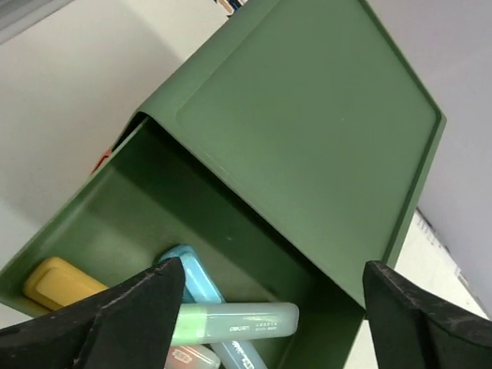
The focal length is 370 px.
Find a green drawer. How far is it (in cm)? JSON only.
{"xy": [278, 156], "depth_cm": 21.0}
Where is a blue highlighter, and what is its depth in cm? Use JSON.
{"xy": [243, 362], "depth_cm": 24.1}
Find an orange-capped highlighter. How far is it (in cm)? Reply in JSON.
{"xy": [55, 284], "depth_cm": 18.3}
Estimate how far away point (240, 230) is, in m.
0.265
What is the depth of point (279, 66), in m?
0.218
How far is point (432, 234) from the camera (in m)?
0.705
